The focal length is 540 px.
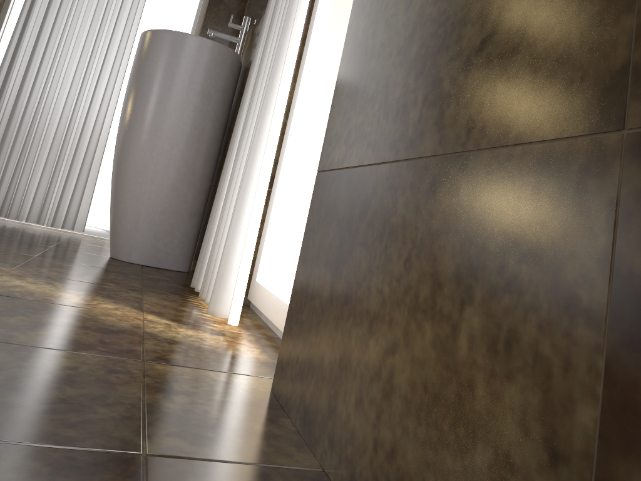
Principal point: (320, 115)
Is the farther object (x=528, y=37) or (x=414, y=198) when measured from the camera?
(x=414, y=198)

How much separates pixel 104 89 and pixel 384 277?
248 cm

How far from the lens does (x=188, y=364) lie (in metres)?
0.91

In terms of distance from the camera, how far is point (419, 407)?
0.47 metres

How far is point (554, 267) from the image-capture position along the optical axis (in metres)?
0.37

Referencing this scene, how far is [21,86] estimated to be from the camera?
2.63 m

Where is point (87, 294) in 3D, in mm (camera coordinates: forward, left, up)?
(1300, 560, -429)

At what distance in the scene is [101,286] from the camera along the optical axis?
1.44 meters

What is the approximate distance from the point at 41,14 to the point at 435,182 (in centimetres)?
272

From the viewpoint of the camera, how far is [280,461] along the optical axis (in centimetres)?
61

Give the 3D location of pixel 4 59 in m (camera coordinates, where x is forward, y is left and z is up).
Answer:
(2.63, 1.53, 0.27)

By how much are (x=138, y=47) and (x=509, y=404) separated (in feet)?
6.85

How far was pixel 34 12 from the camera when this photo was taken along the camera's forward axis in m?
2.73

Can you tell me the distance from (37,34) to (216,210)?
1.73 meters

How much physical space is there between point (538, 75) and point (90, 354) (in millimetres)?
788

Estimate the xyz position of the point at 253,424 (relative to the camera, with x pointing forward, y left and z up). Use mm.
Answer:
(704, 88, -401)

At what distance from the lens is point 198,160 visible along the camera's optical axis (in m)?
2.11

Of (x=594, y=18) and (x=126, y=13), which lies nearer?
(x=594, y=18)

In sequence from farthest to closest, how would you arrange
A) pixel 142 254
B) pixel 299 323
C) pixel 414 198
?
1. pixel 142 254
2. pixel 299 323
3. pixel 414 198

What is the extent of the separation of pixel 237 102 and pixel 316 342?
5.24ft

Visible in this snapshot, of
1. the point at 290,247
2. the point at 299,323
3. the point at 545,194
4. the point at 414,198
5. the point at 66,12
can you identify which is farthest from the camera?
the point at 66,12

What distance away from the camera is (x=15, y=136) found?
102 inches

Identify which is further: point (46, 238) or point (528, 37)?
point (46, 238)
